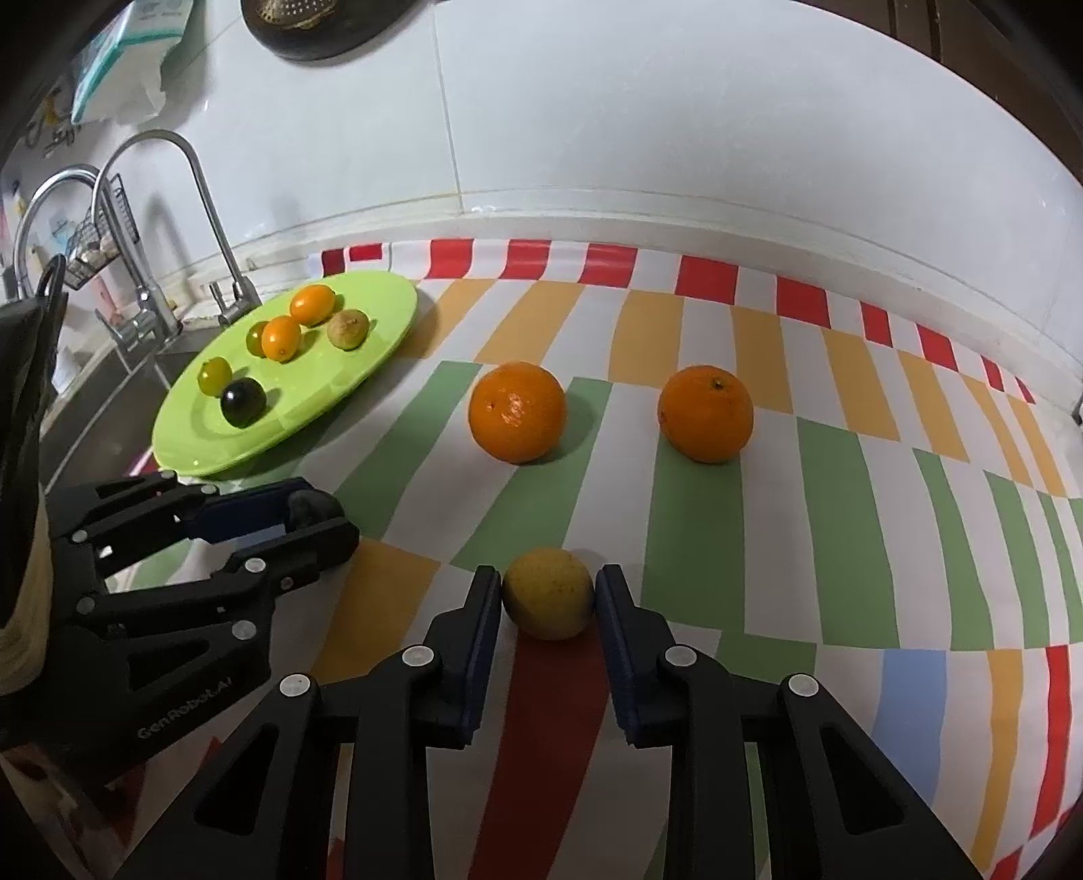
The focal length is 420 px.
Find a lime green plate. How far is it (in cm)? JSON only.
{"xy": [193, 441], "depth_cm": 19.1}
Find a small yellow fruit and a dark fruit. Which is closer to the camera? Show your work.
Small yellow fruit: pixel (547, 585), depth ≈ 11.4 cm
Dark fruit: pixel (242, 399), depth ≈ 19.2 cm
Comparison: 11.4 < 19.2
Closer to the camera: small yellow fruit
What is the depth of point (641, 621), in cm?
9.2
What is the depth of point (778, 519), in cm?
14.7
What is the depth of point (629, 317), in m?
0.246
